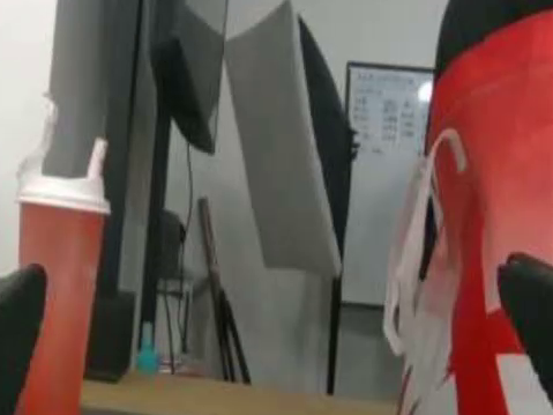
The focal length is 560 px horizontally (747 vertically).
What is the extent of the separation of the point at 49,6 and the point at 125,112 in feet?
0.62

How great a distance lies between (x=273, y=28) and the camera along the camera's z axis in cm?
186.2

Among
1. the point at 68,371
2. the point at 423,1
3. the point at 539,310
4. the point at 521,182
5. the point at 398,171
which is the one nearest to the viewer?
the point at 539,310

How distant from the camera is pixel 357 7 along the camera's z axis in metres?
3.27

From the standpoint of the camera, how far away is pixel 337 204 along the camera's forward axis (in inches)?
80.19

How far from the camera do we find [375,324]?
3.08 meters

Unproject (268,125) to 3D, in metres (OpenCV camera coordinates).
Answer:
(-0.034, -0.217, 1.995)

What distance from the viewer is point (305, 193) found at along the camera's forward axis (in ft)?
6.25

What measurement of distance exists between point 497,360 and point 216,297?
2.51 m

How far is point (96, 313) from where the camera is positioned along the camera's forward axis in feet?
2.62

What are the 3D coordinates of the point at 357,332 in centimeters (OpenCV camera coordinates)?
(42.8, 50.9, 307.6)

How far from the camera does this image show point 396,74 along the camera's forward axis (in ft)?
9.49

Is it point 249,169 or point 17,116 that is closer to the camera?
point 17,116

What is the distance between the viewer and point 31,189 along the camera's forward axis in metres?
0.49

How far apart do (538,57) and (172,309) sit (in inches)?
67.94

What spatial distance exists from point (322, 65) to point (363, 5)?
4.686 ft

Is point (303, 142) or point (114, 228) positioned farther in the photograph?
point (303, 142)
